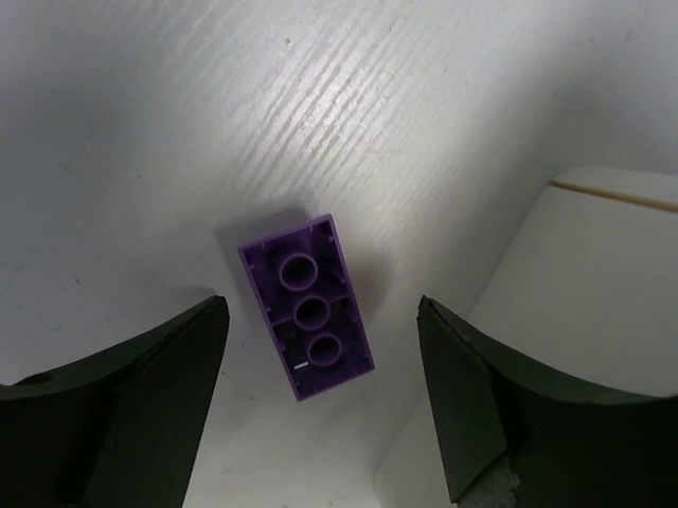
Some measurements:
[request] What is the remaining forward travel for the fingers to reach the purple two-by-four plastic brick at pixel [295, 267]?
[reply] Measured along the approach axis, the fingertips are short of the purple two-by-four plastic brick by 0.5 centimetres.
[request] For alignment with the purple two-by-four plastic brick, what lateral step should the arm take?
[reply] Measured left/right from the fingertips, the purple two-by-four plastic brick sits 0.9 centimetres left.
